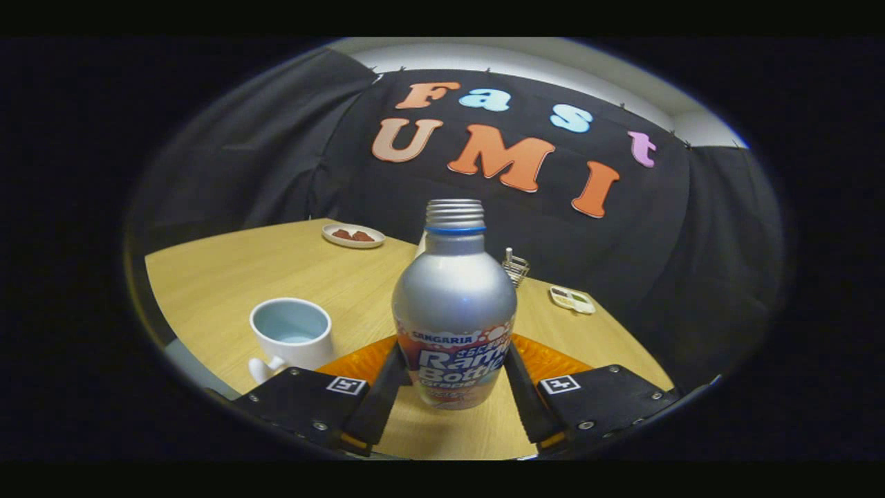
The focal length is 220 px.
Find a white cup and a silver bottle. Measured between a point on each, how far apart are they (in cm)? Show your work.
White cup: at (290, 333), depth ~ 17.0 cm
Silver bottle: at (454, 297), depth ~ 9.4 cm
Offset across the image ~ 18.2 cm
Depth offset = 17.0 - 9.4 = 7.6 cm
Distance = sqrt(offset across the image**2 + depth offset**2) = sqrt(18.2**2 + 7.6**2) = 19.7 cm
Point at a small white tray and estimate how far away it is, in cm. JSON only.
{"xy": [571, 299], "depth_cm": 66.1}
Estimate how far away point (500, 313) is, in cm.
9.9
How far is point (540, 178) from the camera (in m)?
0.786
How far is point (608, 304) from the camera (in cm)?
80.1
